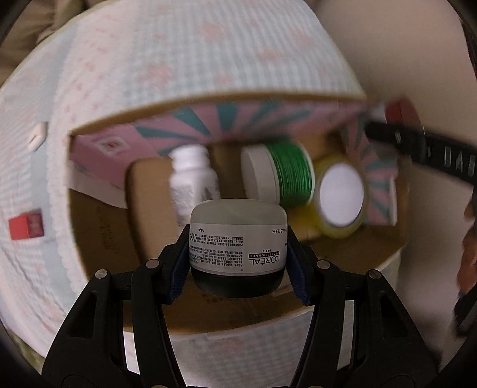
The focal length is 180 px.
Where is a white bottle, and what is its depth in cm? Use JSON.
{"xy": [194, 182], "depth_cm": 15.6}
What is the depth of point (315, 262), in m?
0.075
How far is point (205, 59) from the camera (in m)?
0.206
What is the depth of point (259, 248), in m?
0.082
